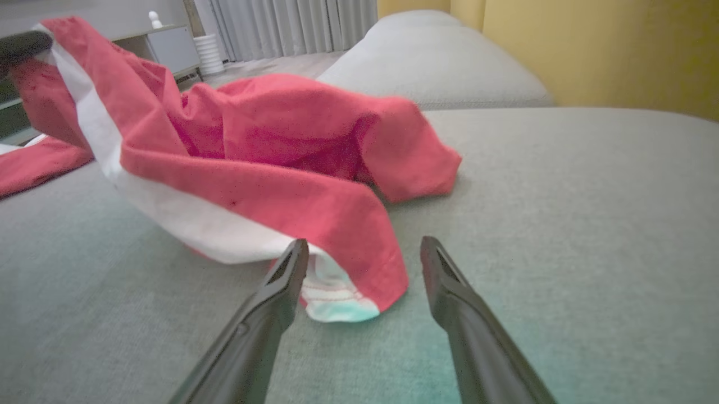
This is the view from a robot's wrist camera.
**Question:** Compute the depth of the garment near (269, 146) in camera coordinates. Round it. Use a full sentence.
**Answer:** Looking through the camera, the garment near (269, 146) is about 17 cm away.

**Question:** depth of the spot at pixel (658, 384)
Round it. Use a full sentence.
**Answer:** Relative to the camera, the spot at pixel (658, 384) sits at a depth of 11 cm.

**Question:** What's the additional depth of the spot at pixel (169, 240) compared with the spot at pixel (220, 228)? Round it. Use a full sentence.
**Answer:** From the camera, the spot at pixel (169, 240) is more distant than the spot at pixel (220, 228) by 7 cm.

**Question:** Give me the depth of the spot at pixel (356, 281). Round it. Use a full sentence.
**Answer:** The distance between the camera and the spot at pixel (356, 281) comes out to 15 cm.

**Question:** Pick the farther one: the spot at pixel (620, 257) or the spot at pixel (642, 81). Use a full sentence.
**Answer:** From the camera's viewpoint, the farther of the spot at pixel (620, 257) and the spot at pixel (642, 81) is the spot at pixel (642, 81).

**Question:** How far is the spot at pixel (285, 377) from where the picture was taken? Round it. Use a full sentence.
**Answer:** The spot at pixel (285, 377) has a depth from the camera of 13 cm.

